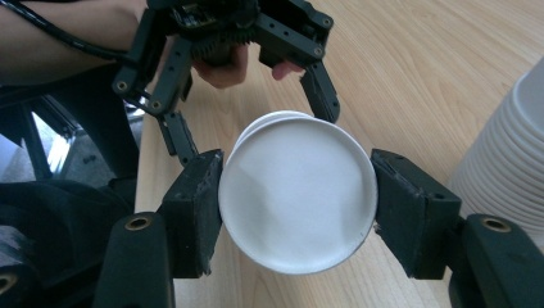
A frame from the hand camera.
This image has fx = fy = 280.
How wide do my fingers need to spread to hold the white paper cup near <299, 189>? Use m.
Approximately 0.049 m

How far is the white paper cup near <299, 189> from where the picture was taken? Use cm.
Approximately 8.7 cm

